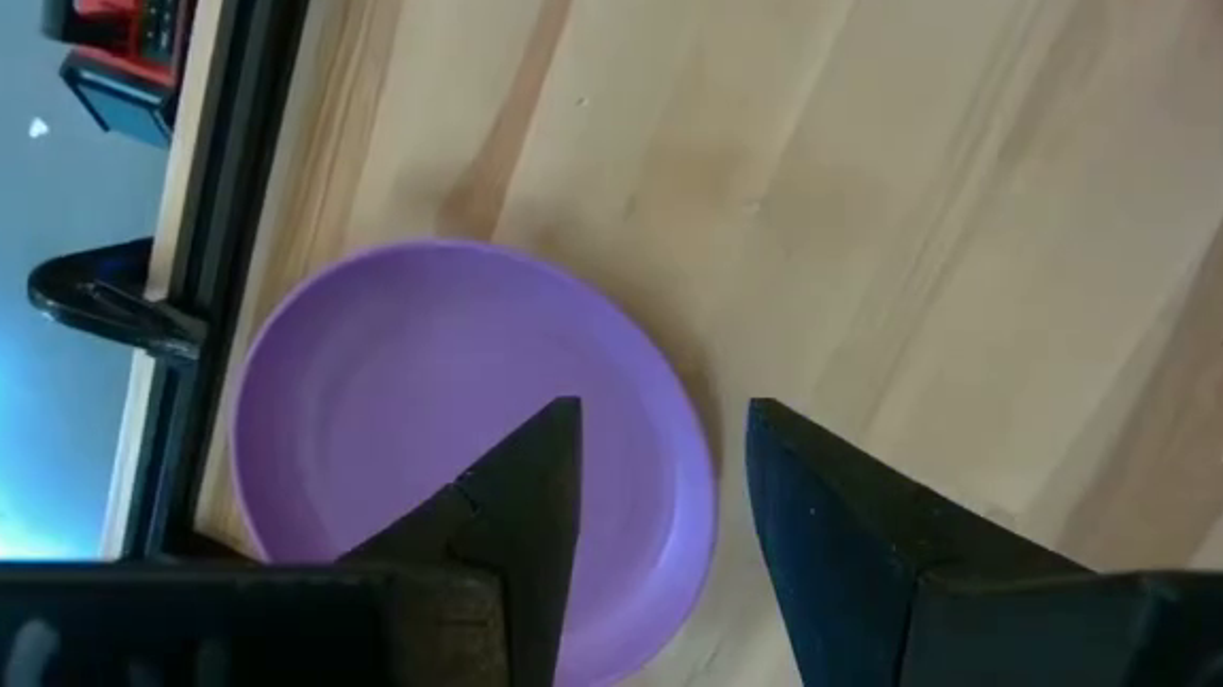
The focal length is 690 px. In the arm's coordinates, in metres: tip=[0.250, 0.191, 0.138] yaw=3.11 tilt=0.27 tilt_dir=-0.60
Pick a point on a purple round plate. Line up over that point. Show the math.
Purple round plate: pixel (424, 345)
Spot straight below the gripper: (732, 280)
Gap right in the image ~ -0.122 m
Gap up in the image ~ -0.030 m
Image right, in the arm's axes = (cos(yaw), sin(yaw)) = (cos(3.11), sin(3.11)) = (-1.000, 0.032)
Image up, in the arm's axes = (-sin(yaw), cos(yaw)) = (-0.032, -1.000)
Move = gap right * image right + gap up * image up = -0.122 * (-1.000, 0.032) + (-0.030) * (-0.032, -1.000) = (0.123, 0.026) m
New position = tip + move = (0.250, 0.191) + (0.123, 0.026) = (0.373, 0.217) m
Distance to move = sqrt(0.123**2 + 0.026**2) = 0.126 m
Lined up before the move (within 0.02 m)? 0.126 >= 0.02, so no
